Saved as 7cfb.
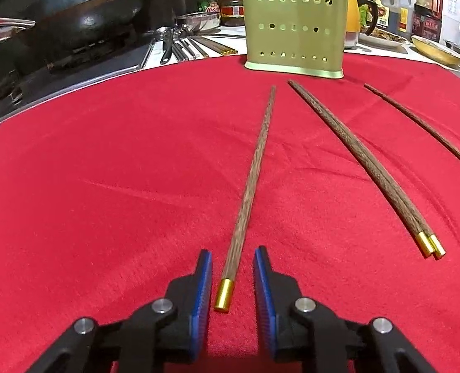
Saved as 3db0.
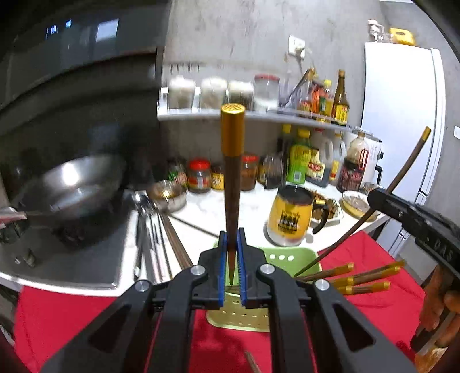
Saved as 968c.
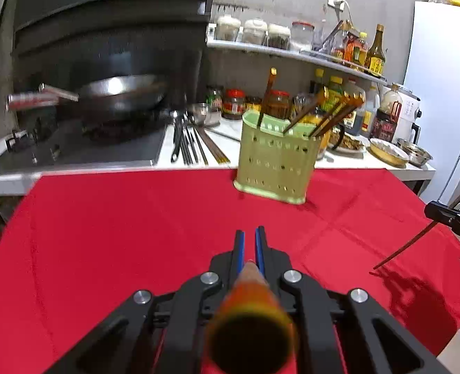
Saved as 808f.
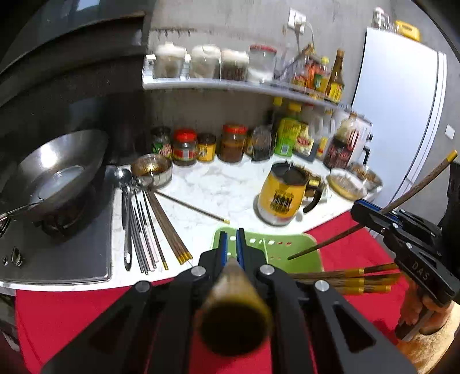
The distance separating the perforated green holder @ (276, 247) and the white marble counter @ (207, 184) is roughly 0.322 m.
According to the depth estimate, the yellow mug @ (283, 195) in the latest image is 0.361 m from the camera.
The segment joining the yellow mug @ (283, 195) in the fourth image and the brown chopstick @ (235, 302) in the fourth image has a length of 0.321 m.
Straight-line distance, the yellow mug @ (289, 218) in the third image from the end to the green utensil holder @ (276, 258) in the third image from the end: 0.140 m.
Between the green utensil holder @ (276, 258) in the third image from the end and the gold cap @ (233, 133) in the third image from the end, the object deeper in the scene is the green utensil holder.
